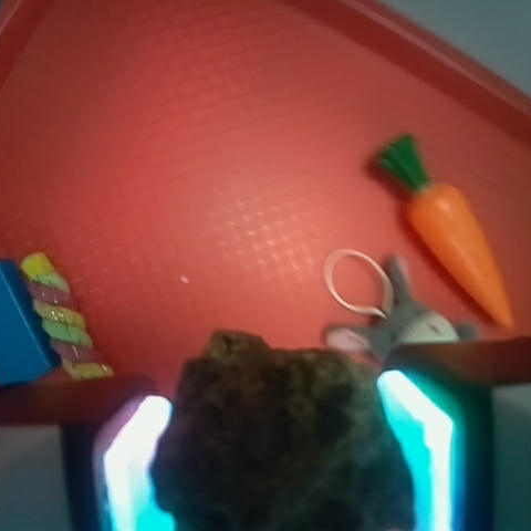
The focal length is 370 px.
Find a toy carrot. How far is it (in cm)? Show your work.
Position in the image: (455, 239)
Endpoints: (429, 250), (475, 216)
Apparent span = sqrt((475 - 429)^2 + (250 - 216)^2) = 57 px
Real span ≈ 3.0 cm
Depth = focal length * real span / apparent span = 370 * 3.0 / 57 = 19.5 cm
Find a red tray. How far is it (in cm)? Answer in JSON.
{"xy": [216, 145], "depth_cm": 19.2}
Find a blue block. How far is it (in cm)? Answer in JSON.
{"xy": [1, 322], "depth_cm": 16.5}
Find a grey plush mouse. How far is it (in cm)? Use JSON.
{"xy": [409, 326], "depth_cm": 17.9}
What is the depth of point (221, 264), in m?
0.191
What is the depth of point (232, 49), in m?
0.193
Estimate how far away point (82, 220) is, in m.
0.183
